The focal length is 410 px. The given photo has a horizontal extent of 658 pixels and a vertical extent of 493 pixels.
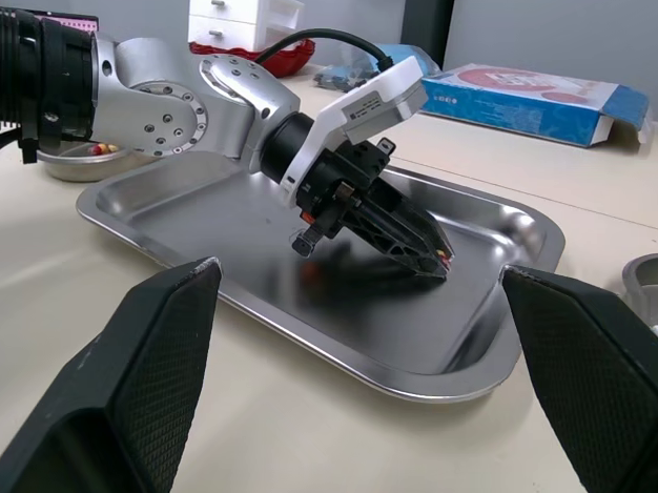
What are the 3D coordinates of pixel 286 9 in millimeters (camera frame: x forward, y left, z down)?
(710, 74, -412)

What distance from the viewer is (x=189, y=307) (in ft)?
0.264

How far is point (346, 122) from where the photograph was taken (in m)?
0.221

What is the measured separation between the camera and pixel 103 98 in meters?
0.214

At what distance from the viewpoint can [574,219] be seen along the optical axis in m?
0.341

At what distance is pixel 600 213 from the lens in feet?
1.148

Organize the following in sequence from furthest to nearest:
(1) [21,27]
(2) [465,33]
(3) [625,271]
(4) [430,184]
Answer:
1. (2) [465,33]
2. (4) [430,184]
3. (3) [625,271]
4. (1) [21,27]

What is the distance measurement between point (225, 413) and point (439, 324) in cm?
12.3

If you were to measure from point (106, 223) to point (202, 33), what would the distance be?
2.107 ft

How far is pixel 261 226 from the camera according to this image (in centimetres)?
31.5

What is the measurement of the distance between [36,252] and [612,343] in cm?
32.0

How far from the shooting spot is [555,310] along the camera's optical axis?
0.078 meters

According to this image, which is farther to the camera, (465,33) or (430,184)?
(465,33)

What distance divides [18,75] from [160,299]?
0.648 feet

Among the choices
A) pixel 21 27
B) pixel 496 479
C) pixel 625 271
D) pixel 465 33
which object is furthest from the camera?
pixel 465 33

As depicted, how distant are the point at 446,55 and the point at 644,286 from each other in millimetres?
813

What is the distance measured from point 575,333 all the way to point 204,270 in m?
0.074

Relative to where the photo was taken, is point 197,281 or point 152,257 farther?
point 152,257

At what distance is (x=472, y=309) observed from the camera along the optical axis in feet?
0.793

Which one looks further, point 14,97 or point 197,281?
point 14,97

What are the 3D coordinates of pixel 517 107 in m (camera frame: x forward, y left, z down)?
(0.533, -0.247, -0.182)

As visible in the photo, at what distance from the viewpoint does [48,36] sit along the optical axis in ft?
0.664

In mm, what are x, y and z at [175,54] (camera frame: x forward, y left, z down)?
(239, 90, -112)
